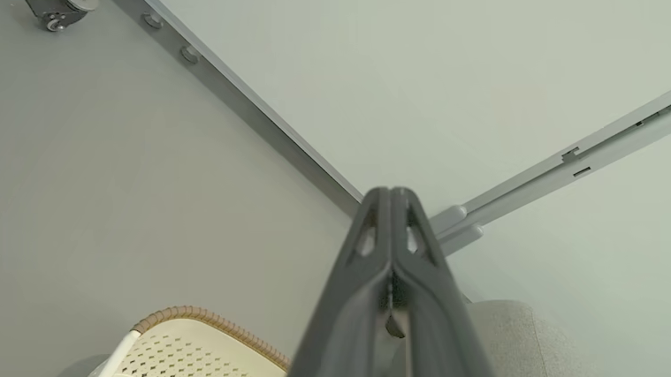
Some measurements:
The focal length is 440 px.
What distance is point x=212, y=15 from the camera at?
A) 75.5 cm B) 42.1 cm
A)

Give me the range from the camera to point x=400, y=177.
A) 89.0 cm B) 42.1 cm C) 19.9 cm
A)

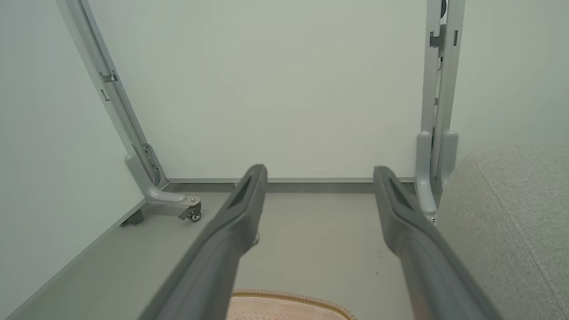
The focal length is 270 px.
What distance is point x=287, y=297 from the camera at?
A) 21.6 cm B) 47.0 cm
B)

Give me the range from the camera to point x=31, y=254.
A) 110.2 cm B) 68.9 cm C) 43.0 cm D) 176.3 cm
B)

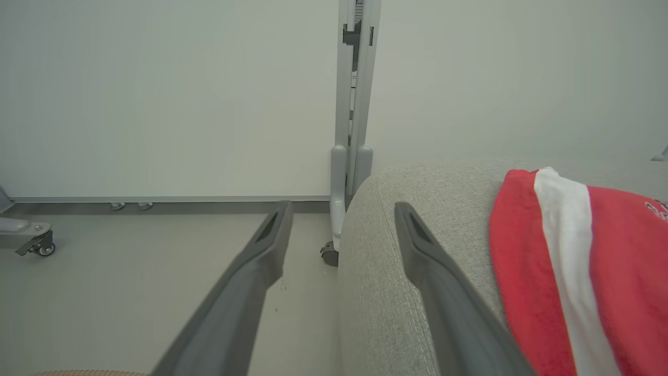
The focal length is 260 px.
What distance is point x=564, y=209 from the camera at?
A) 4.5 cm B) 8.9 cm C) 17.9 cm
C)

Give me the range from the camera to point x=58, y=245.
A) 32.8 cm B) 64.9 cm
B)

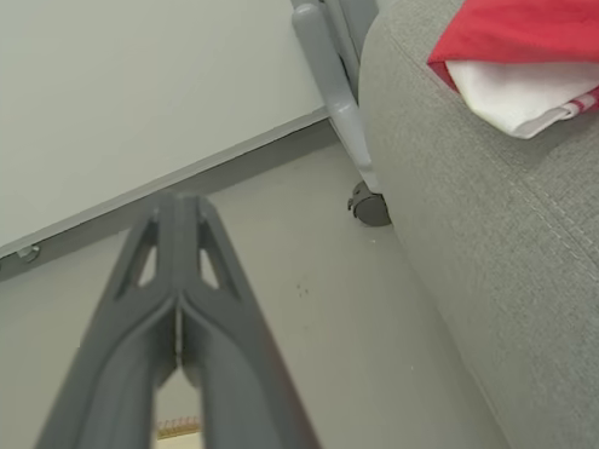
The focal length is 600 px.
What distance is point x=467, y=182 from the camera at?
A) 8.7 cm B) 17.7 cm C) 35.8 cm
C)

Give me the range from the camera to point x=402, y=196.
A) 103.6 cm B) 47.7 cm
B)

